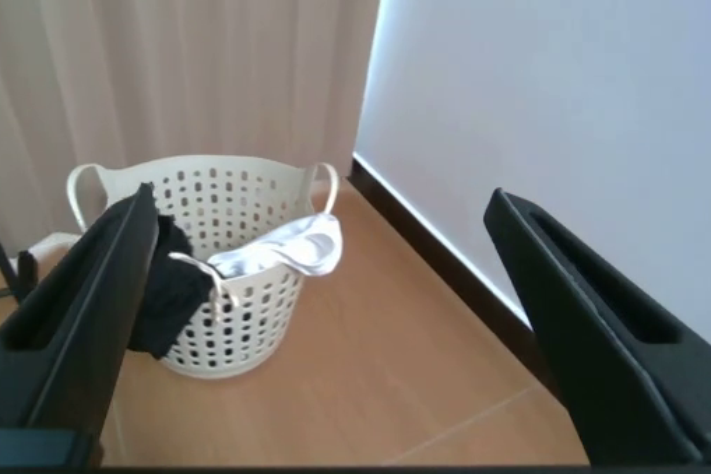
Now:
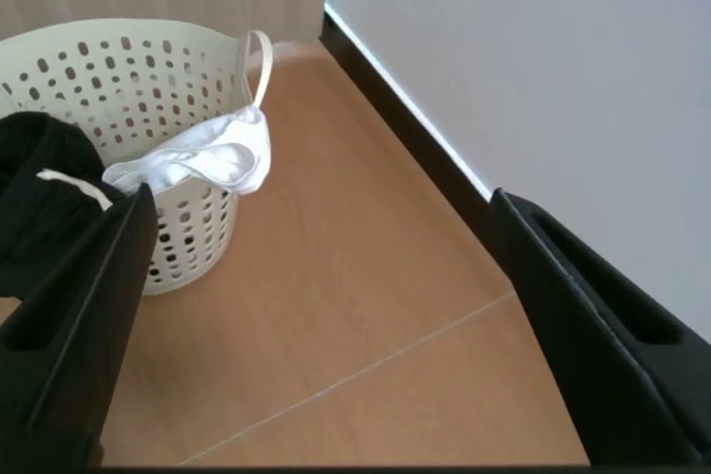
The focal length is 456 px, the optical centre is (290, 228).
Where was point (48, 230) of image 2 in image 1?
[176, 294]
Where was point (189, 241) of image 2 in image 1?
[262, 323]
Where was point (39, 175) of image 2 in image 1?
[170, 255]
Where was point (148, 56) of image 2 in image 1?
[228, 183]
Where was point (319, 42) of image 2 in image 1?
[347, 181]
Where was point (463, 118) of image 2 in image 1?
[475, 234]
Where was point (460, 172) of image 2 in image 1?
[477, 279]
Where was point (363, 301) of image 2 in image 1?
[404, 389]
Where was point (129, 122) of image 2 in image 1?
[202, 234]
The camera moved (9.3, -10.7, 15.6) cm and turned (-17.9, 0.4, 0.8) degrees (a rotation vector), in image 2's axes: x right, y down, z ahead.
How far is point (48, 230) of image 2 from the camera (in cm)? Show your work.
Match in image 1: (176, 294)
Lens distortion: small
Without the rotation = (176, 294) rotated by (17.9, -0.4, -0.8) degrees = (172, 152)
Shift in x = 172 − 48 = 124 px
Pixels from centre = 172 − 290 = -118 px
Depth = (focal length × move right − pixels from centre × move ahead) ÷ shift = (456 × 9.3 − (-118) × 15.6) ÷ 124 = (4240.8 − (-1840.8)) ÷ 124 = 6081.6 ÷ 124 = 49.0 cm
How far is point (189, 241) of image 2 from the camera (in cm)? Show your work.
Match in image 1: (262, 323)
Lens distortion: small
Without the rotation = (262, 323) rotated by (17.9, -0.4, -0.8) degrees = (260, 179)
Shift in x = 260 − 189 = 71 px
Pixels from centre = 260 − 290 = -30 px
Depth = (focal length × move right − pixels from centre × move ahead) ÷ shift = (456 × 9.3 − (-30) × 15.6) ÷ 71 = (4240.8 − (-468)) ÷ 71 = 4708.8 ÷ 71 = 66.3 cm
